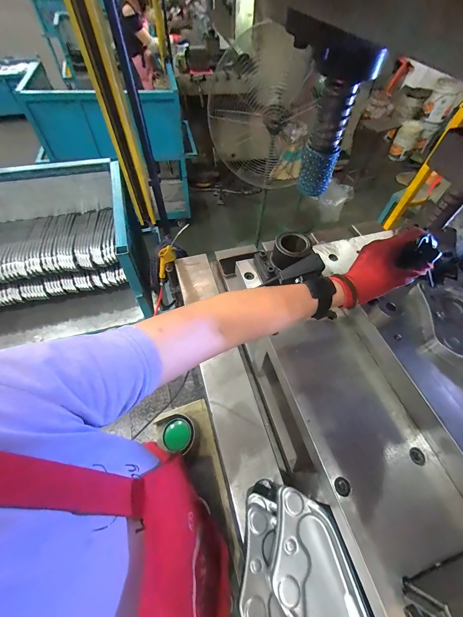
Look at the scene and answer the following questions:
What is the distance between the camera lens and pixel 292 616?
32.6 centimetres

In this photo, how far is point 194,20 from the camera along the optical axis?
187.8 centimetres

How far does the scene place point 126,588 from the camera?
16.9cm

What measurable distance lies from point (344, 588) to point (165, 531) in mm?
331

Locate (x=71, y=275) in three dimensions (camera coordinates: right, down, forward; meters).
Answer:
(-0.649, -0.135, 1.013)

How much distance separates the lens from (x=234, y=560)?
0.445m

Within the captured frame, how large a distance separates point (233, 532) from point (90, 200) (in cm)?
134.6

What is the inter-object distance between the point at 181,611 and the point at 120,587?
6.1cm

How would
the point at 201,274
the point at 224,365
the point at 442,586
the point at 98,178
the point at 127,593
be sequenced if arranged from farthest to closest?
the point at 98,178 → the point at 201,274 → the point at 224,365 → the point at 442,586 → the point at 127,593

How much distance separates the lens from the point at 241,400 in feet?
1.963

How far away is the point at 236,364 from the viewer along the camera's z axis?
0.643m

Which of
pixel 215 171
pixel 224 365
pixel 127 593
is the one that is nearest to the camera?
pixel 127 593

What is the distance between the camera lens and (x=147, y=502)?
0.680 feet

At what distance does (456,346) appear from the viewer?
360 mm

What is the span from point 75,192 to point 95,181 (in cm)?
11.4

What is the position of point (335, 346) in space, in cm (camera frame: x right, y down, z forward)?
(18.2, 6.7, 43.8)

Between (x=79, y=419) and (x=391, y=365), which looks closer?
(x=79, y=419)

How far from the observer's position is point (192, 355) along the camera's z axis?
302 mm

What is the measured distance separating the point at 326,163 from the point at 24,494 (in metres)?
0.432

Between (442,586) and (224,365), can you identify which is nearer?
(442,586)

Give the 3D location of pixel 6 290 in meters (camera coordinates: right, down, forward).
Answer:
(-0.854, -0.067, 0.946)

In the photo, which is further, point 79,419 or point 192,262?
point 192,262

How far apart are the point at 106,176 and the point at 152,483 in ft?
3.989
